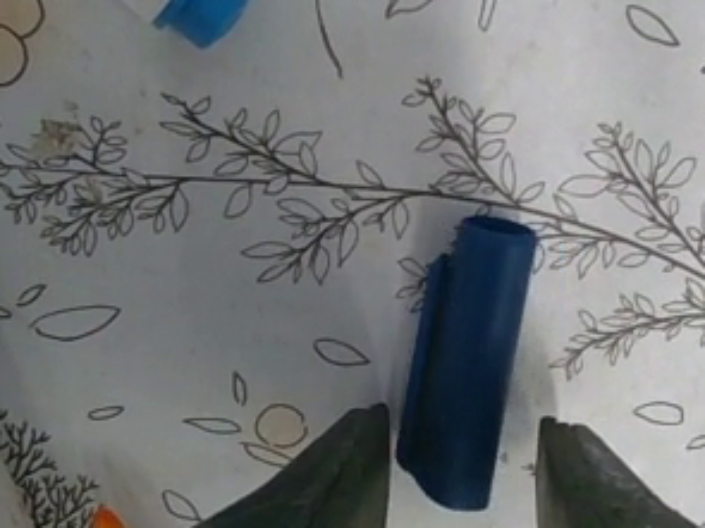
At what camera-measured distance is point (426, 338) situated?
144mm

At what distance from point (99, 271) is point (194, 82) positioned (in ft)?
0.093

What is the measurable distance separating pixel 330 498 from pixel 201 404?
0.134 feet

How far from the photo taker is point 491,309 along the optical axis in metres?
0.138

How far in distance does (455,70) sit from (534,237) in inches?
0.96

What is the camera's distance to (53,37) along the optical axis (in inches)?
5.18

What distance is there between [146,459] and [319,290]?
35 mm

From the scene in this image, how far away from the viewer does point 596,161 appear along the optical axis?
0.143 m

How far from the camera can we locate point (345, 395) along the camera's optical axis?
150mm

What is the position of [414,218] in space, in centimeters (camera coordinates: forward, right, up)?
(14.3, 0.9, 0.6)

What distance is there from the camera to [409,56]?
136mm

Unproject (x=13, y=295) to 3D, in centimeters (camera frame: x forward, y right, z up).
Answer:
(14.1, -4.4, -0.4)

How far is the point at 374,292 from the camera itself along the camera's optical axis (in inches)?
5.74

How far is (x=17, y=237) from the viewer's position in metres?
0.139

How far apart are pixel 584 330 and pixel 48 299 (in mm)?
75

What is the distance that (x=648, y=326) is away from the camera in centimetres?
15.1

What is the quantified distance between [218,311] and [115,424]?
0.022 meters

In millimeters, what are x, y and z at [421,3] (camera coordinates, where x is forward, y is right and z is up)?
(134, 9, 33)
